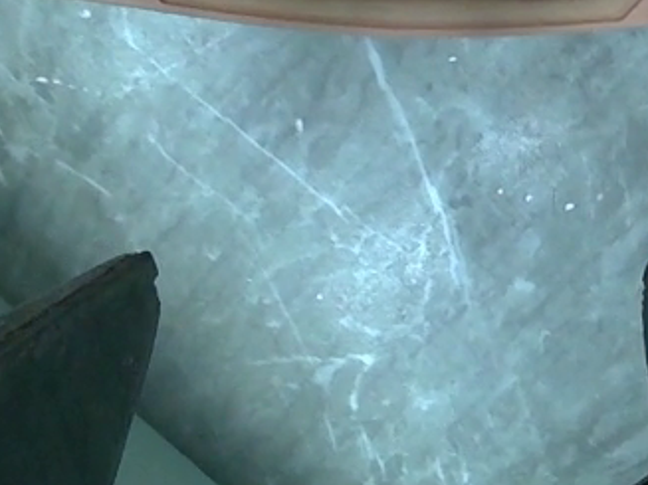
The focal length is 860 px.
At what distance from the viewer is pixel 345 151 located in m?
0.292

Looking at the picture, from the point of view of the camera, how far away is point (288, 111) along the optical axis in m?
0.287

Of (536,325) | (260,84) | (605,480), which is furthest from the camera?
(605,480)

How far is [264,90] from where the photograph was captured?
0.933 feet

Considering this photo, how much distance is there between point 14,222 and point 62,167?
0.088 feet

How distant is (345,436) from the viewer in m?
0.338

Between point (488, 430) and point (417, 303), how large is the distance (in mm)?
63

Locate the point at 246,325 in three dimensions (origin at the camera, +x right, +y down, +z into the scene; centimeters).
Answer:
(-2.7, 3.0, 32.0)

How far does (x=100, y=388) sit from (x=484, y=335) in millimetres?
209

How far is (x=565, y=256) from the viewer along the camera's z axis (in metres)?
0.305

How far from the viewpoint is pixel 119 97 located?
288 millimetres

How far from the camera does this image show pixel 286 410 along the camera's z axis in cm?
33.4

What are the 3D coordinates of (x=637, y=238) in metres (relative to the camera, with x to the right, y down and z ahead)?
(0.114, -0.001, 0.301)

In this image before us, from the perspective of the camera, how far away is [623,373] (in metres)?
0.324

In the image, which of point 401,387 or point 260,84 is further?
point 401,387

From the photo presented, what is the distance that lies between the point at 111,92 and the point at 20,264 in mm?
71

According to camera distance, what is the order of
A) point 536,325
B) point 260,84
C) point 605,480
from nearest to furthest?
point 260,84 < point 536,325 < point 605,480

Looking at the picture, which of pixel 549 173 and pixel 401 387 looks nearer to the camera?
pixel 549 173

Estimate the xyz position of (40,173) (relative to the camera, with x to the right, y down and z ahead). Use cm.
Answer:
(-9.4, -2.4, 29.9)

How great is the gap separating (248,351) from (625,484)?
0.533 feet

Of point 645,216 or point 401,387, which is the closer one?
point 645,216

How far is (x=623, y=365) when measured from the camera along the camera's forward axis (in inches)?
12.69

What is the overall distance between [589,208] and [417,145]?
0.067m
